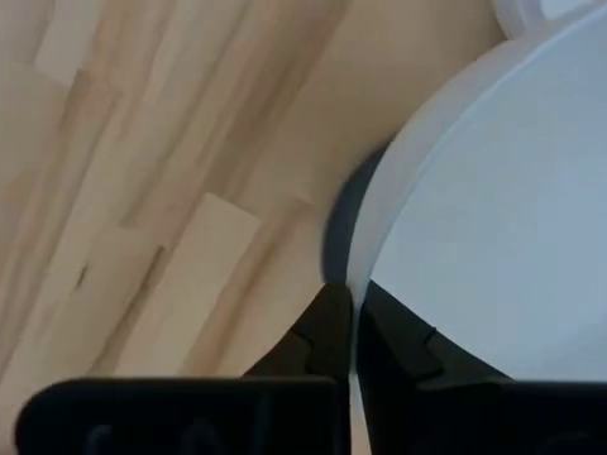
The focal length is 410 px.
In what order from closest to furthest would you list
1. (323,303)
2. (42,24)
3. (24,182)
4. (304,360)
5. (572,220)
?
(304,360) → (323,303) → (572,220) → (42,24) → (24,182)

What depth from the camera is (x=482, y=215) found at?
12.9 centimetres

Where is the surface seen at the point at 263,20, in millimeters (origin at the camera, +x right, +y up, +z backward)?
(-22, 118, -234)

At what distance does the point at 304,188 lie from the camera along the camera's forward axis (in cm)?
27.1

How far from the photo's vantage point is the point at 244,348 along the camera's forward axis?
0.316 m

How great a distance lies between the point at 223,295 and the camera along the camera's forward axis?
11.74 inches

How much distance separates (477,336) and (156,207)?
0.698ft

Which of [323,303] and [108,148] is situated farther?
[108,148]

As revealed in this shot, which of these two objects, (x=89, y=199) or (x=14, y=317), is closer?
(x=89, y=199)

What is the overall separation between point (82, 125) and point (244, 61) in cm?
10.6

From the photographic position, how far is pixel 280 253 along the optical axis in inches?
11.32

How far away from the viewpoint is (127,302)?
298 mm

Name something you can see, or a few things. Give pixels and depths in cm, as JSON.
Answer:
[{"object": "round white bowl", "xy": [543, 216], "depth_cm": 13.3}]

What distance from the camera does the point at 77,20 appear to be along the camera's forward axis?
231mm

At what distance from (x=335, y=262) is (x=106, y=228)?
15.7 centimetres

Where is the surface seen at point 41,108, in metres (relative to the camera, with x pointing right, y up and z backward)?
(-0.156, 0.071, -0.248)

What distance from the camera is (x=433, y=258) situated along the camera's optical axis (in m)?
0.127

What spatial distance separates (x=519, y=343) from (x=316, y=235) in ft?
0.526
